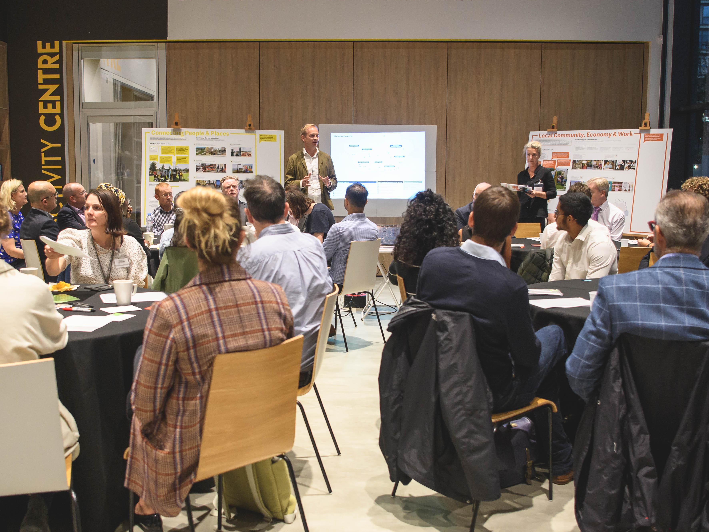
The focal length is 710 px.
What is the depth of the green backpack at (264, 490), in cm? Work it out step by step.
Opposite edges: (223, 499), (296, 499)
Actual size ≈ 29.1 cm
Size in the image = 296 - 223 = 73 px
Depth = focal length × actual size / size in the image = 710 × 29.1 / 73 = 283.0 cm
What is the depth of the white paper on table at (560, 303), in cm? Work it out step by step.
Opposite edges: (530, 303), (591, 302)
Actual size ≈ 28.6 cm
Size in the image = √((591 - 530)² + (303 - 302)²) = 61 px
Depth = focal length × actual size / size in the image = 710 × 28.6 / 61 = 332.9 cm
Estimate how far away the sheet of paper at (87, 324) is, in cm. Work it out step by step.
Opposite edges: (62, 320), (109, 322)
Actual size ≈ 17.9 cm
Size in the image = √((109 - 62)² + (322 - 320)²) = 47 px
Depth = focal length × actual size / size in the image = 710 × 17.9 / 47 = 270.4 cm
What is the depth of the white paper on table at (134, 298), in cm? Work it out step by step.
Opposite edges: (99, 297), (166, 296)
Actual size ≈ 31.1 cm
Size in the image = √((166 - 99)² + (297 - 296)²) = 67 px
Depth = focal length × actual size / size in the image = 710 × 31.1 / 67 = 329.6 cm
